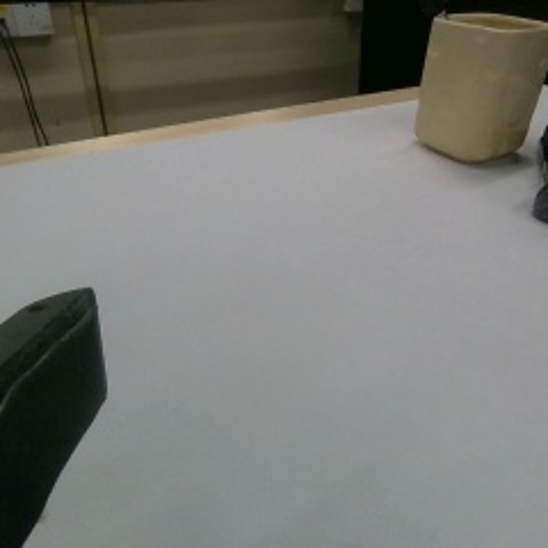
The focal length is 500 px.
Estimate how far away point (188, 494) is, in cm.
17.5
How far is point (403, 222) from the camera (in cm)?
34.2
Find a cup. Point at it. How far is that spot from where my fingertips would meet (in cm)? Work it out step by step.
Where the fingertips would meet: pixel (328, 302), depth ≈ 11.2 cm
Cup: pixel (485, 81), depth ≈ 38.5 cm
Forward = object depth − fingertip depth = 38.5 − 11.2 = 27.3 cm
Right of the fingertips ≈ 14.9 cm
Down from the fingertips ≈ -15.7 cm
Total distance = √(forward² + right² + down²) = √(27.3² + 14.9² + (-15.7)²) = 34.8 cm
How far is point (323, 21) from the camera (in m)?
1.70
